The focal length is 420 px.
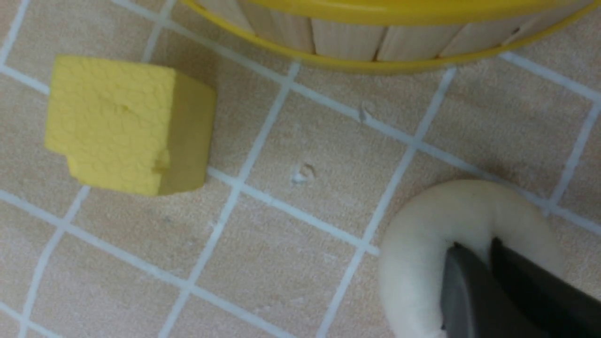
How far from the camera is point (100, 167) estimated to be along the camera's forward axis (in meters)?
0.12

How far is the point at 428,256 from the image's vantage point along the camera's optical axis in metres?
0.12

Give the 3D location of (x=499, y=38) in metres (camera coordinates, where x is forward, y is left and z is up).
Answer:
(0.117, -0.052, 0.038)

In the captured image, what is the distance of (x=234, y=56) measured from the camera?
0.15m

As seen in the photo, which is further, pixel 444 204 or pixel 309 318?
pixel 309 318

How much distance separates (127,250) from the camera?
15.3 cm

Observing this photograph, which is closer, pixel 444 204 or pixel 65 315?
pixel 444 204

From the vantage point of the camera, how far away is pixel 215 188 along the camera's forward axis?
149 millimetres

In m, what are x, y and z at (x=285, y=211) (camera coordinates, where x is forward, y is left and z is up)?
(0.147, 0.008, -0.012)

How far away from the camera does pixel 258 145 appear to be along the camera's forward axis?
14.7 centimetres

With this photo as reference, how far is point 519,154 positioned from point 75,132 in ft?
0.44

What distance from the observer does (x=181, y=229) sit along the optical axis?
0.15 meters

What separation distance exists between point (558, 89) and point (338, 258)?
0.09 meters

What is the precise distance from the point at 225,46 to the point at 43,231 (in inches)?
3.70

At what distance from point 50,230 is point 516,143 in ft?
0.54

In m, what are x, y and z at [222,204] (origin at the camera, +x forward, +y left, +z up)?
(0.149, 0.031, -0.010)

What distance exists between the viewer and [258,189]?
0.486ft

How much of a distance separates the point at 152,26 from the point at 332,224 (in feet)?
0.30

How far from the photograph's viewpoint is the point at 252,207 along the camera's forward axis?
5.84 inches

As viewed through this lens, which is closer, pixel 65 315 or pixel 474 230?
pixel 474 230

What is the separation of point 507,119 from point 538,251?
0.04 metres
